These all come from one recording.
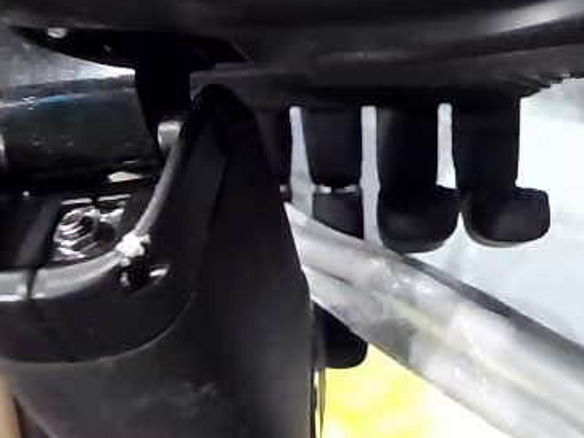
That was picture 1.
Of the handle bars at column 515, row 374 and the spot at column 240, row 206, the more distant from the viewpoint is the handle bars at column 515, row 374.
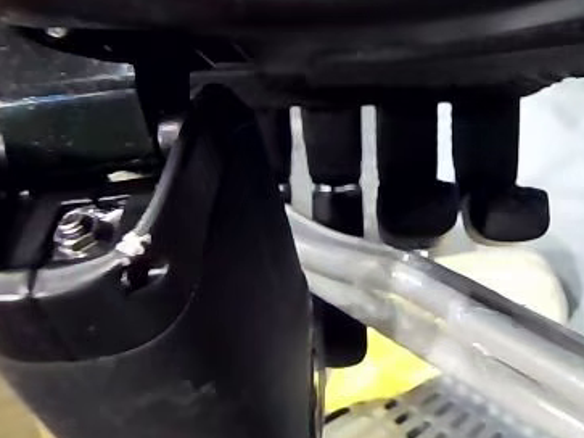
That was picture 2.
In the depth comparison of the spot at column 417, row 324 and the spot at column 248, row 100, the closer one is the spot at column 248, row 100.
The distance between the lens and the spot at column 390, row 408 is 29.7 cm.
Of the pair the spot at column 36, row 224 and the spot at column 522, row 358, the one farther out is the spot at column 522, row 358.
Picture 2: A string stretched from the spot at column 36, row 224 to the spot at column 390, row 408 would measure 27.4 cm.
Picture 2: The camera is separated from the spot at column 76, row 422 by 6.7 cm.
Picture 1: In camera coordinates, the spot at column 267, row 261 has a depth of 7.8 cm.
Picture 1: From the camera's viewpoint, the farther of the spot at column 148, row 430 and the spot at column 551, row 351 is the spot at column 551, row 351.
